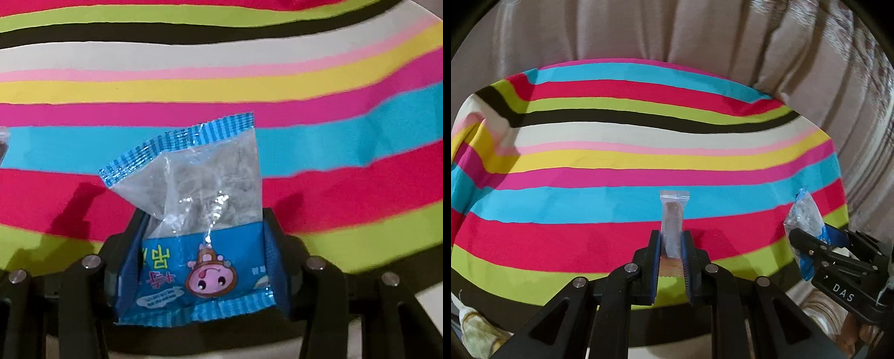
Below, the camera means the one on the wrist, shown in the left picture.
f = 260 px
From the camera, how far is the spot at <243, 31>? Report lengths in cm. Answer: 37 centimeters
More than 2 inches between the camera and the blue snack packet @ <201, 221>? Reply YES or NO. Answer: YES
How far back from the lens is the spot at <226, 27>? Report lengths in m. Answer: 0.37 meters
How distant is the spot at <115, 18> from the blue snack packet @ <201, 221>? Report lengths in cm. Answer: 40 centimeters
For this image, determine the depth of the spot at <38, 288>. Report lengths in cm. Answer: 6 centimeters
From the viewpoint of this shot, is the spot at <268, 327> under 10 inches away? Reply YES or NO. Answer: YES
